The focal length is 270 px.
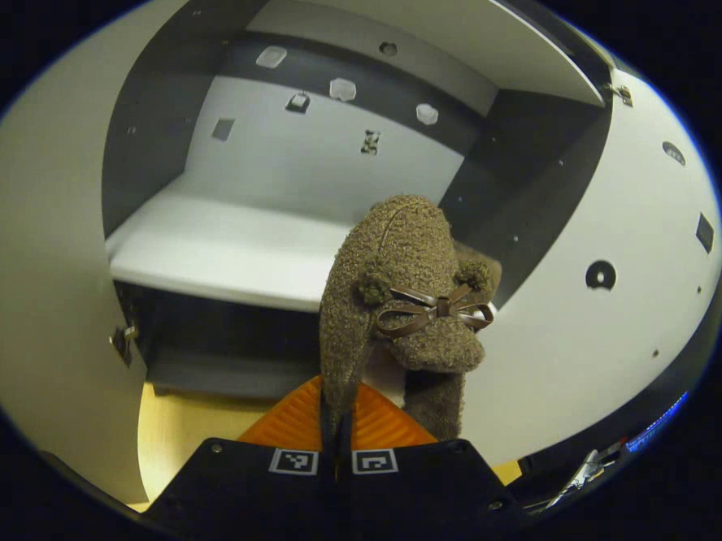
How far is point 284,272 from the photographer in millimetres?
247

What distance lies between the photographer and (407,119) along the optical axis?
385 millimetres

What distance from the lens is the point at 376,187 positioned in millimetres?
475

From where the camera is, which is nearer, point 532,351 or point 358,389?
point 358,389

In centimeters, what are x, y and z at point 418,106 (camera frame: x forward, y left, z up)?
(36.9, -11.0, 32.9)

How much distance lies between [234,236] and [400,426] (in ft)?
0.845

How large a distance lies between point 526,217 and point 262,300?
38.6cm

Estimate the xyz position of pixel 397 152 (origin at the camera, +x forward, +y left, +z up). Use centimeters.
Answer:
(43.0, -7.2, 24.5)

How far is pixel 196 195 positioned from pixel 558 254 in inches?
19.71

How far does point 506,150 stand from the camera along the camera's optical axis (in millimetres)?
375

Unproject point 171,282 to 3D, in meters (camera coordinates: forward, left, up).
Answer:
(0.173, 0.156, -0.011)

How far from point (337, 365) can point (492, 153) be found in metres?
0.498

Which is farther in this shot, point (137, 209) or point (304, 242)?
point (304, 242)

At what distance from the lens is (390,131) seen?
1.298 ft

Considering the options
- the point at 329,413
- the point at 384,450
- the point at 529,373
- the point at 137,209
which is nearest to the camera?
the point at 384,450

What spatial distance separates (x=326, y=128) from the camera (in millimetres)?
365

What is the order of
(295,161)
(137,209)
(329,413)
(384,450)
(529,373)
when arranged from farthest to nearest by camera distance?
(295,161)
(529,373)
(137,209)
(329,413)
(384,450)

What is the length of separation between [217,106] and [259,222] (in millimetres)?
238

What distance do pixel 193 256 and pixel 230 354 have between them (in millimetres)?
217

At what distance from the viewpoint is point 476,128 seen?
0.421m

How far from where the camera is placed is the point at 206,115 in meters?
0.281

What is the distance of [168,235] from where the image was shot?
20.7 centimetres

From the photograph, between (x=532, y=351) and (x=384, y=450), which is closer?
(x=384, y=450)
